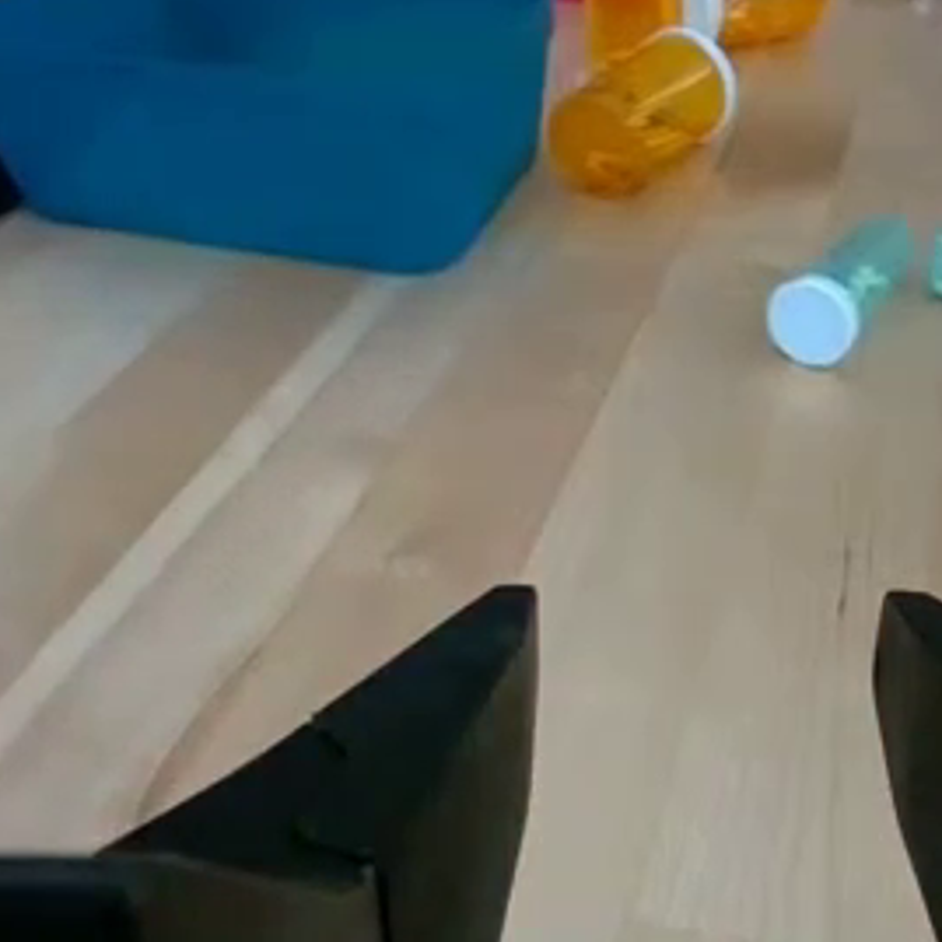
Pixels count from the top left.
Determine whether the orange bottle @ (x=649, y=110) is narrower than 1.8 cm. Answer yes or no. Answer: no
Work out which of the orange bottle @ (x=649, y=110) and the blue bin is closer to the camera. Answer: the blue bin
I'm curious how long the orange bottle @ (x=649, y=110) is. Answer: ~8.0 cm
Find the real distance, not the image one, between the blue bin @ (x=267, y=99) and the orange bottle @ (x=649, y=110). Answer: ~14.2 cm
